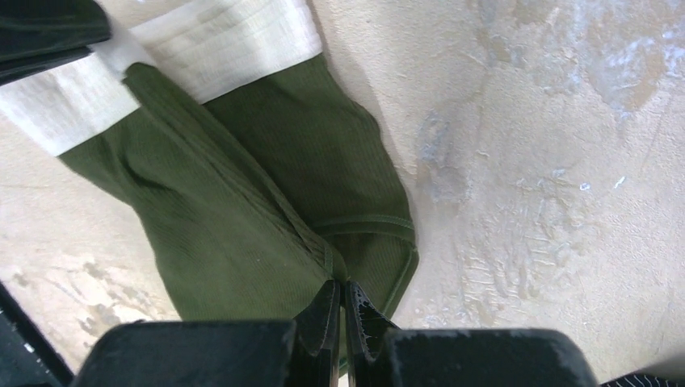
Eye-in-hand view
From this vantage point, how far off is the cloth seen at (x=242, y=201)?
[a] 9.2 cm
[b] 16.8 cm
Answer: [b] 16.8 cm
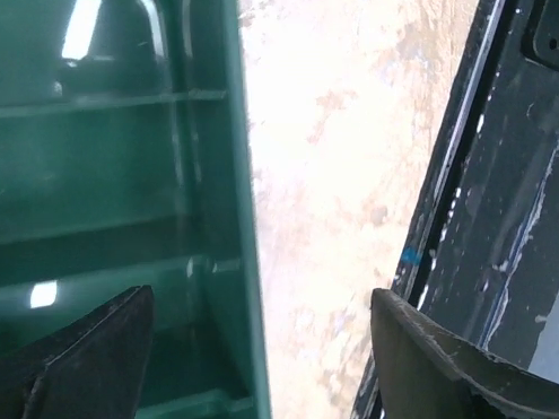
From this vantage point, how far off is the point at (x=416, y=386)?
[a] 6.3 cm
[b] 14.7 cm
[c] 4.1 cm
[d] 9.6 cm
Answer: [d] 9.6 cm
